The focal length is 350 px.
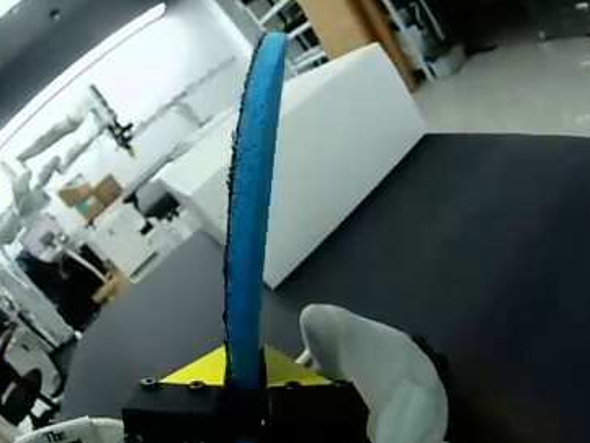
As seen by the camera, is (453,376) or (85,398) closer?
(453,376)

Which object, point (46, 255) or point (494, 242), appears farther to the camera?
point (46, 255)

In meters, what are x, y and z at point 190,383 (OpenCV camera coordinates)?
(-0.027, 0.044, 0.083)

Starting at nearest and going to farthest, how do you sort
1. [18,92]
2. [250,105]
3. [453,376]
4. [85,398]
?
1. [250,105]
2. [453,376]
3. [85,398]
4. [18,92]

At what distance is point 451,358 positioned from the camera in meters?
0.196

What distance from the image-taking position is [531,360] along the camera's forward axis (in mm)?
158

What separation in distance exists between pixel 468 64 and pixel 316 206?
3.231 metres

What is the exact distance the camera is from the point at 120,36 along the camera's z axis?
381.1 centimetres

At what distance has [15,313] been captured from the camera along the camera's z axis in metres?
1.594

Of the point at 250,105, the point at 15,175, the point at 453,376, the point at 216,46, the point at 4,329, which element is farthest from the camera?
the point at 216,46

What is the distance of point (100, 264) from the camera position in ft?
12.896

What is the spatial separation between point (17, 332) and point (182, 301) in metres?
2.015

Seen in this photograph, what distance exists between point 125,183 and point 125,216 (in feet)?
2.306

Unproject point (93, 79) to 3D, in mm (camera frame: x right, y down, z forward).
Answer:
(-2643, -1954, 3813)

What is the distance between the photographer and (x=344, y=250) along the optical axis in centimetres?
36.4

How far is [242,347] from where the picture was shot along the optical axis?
3.39 inches

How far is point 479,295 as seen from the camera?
0.221m

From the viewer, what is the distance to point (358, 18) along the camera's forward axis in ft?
9.196

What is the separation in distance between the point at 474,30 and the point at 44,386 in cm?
525.0

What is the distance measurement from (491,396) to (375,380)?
10.1cm

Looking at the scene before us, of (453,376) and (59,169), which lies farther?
(59,169)

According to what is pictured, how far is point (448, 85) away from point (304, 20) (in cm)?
230.4

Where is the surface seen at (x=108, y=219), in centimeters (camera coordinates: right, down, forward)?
(-201.3, -2.3, 338.0)
